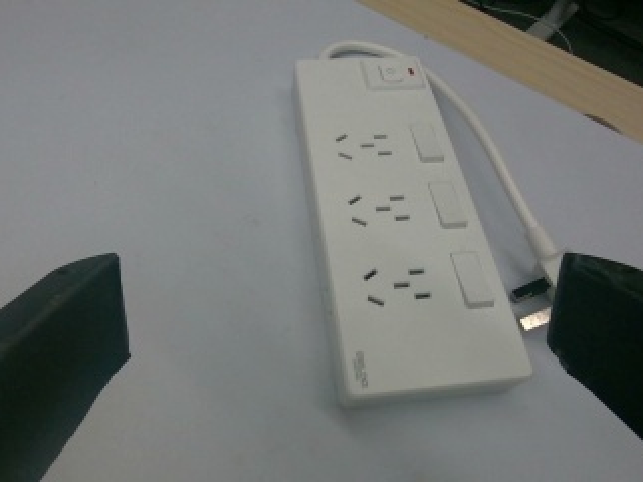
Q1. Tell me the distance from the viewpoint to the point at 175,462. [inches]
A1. 7.3 inches.

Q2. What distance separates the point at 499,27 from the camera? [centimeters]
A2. 39.8 centimeters.

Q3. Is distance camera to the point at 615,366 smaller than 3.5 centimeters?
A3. No.

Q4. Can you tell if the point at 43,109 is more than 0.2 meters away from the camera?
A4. Yes.

